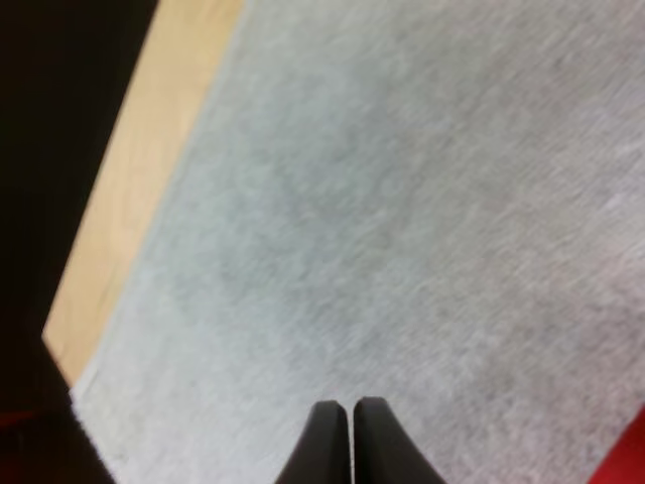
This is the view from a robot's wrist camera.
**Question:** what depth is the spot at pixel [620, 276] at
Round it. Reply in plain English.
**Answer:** The camera sees the spot at pixel [620, 276] at a depth of 0.15 m.

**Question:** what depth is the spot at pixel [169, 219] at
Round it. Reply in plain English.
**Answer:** The camera sees the spot at pixel [169, 219] at a depth of 0.28 m.

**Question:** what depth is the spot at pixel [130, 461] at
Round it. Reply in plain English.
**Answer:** The camera sees the spot at pixel [130, 461] at a depth of 0.33 m.

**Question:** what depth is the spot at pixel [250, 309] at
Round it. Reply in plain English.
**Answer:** The camera sees the spot at pixel [250, 309] at a depth of 0.25 m.

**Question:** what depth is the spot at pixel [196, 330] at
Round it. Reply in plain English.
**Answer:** The camera sees the spot at pixel [196, 330] at a depth of 0.28 m.

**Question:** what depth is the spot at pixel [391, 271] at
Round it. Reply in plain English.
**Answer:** The camera sees the spot at pixel [391, 271] at a depth of 0.20 m.

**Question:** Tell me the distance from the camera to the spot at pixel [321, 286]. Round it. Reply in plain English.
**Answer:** In camera coordinates, the spot at pixel [321, 286] has a depth of 0.22 m.

